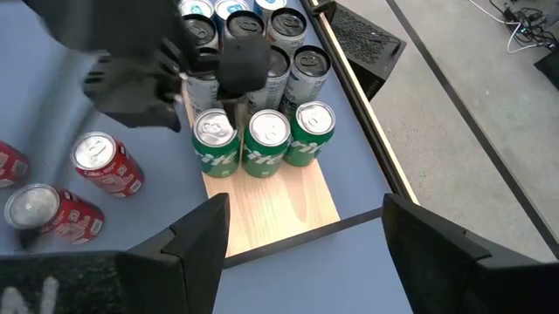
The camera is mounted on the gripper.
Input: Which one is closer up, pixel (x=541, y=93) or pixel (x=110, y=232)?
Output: I'd say pixel (x=110, y=232).
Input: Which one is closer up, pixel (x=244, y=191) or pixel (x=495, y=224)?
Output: I'd say pixel (x=244, y=191).
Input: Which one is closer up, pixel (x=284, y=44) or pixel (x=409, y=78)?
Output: I'd say pixel (x=284, y=44).
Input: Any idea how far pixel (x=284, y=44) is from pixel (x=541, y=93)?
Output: Straight line: 2.36 m.
